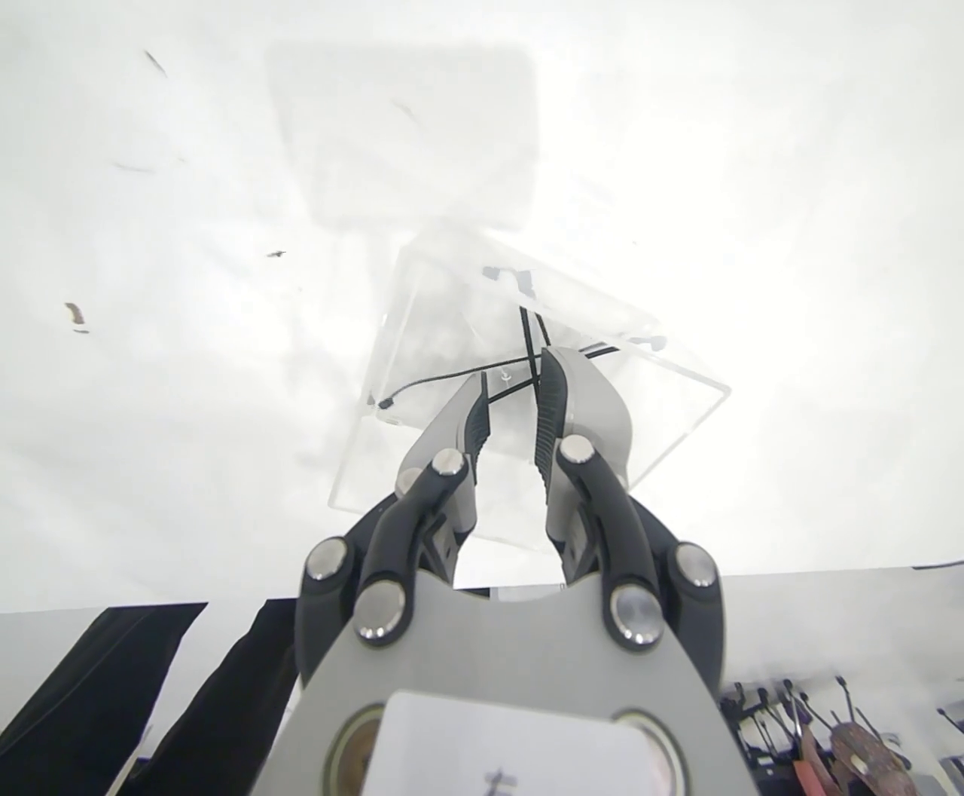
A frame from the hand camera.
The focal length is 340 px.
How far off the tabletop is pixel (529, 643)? Its height is 3.7 inches.
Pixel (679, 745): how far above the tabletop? Its height is 4.2 inches.
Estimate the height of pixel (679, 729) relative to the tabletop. Its height is 4.1 inches.
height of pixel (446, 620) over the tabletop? It's 3.5 inches up.
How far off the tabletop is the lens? The camera is at 4.5 inches.
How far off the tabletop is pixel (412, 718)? Its height is 4.0 inches.
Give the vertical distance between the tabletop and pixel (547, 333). Its height is 0.0 inches.
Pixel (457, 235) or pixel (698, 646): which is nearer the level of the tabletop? Pixel (457, 235) is lower.
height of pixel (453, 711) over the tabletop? Its height is 4.0 inches.
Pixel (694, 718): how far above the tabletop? Its height is 4.1 inches.
